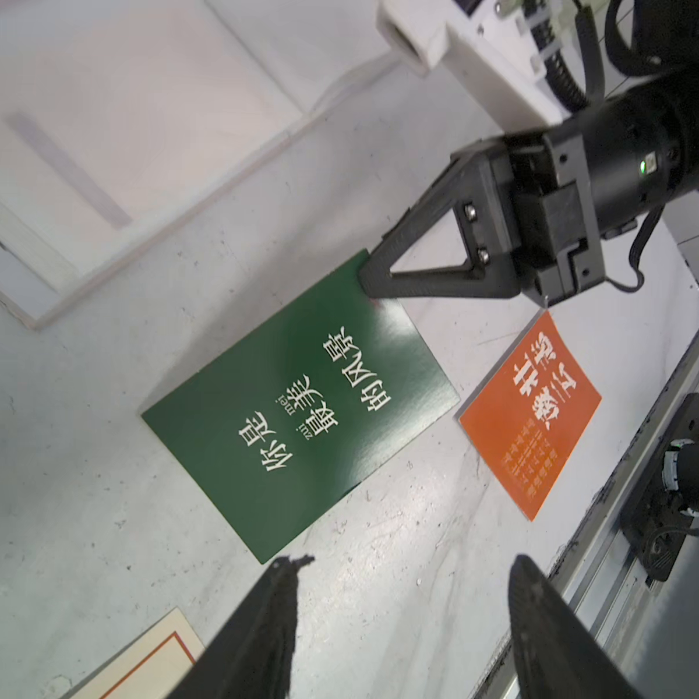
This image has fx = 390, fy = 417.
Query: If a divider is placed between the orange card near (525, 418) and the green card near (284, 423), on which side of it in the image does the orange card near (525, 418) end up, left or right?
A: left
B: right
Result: B: right
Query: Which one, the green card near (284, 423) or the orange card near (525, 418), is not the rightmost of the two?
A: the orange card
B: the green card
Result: B: the green card
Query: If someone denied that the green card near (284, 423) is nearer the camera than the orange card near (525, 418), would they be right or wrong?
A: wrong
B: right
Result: A: wrong
